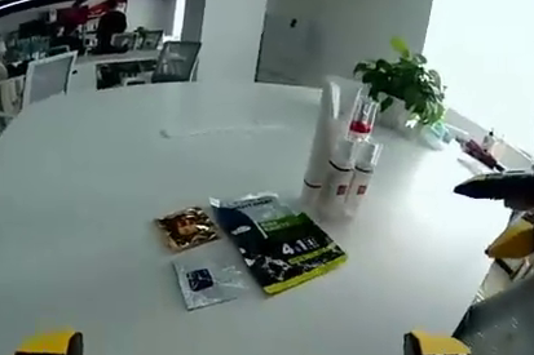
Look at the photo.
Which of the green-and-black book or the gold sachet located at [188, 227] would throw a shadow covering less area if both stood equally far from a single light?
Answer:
the gold sachet
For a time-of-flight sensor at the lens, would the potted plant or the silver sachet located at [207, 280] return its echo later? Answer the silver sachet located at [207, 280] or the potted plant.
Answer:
the potted plant
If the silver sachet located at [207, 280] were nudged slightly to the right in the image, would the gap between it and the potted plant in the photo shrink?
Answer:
yes
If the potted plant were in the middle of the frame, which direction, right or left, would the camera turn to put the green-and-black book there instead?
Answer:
left
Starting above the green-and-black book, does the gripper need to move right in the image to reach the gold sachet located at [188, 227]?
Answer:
no
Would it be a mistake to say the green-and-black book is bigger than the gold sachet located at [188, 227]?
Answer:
no
